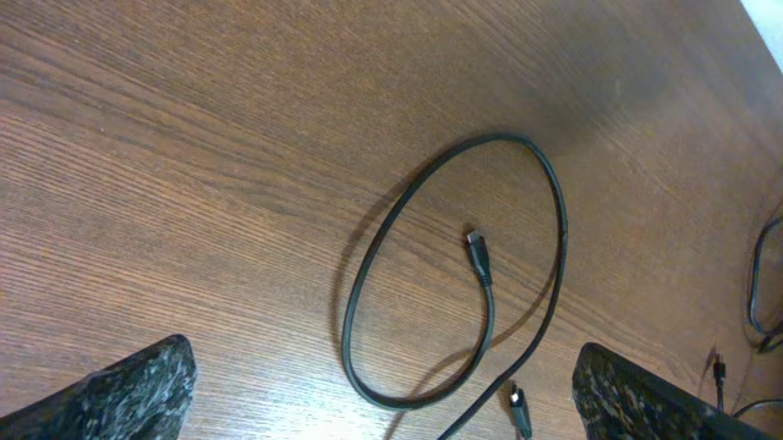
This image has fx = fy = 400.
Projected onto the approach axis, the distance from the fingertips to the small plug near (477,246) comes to 19 centimeters.
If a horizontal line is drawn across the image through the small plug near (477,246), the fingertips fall below it.
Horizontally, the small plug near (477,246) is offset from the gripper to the right.
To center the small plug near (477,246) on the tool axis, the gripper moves 6 centimeters right and 7 centimeters down.
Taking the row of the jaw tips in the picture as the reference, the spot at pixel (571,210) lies above it.
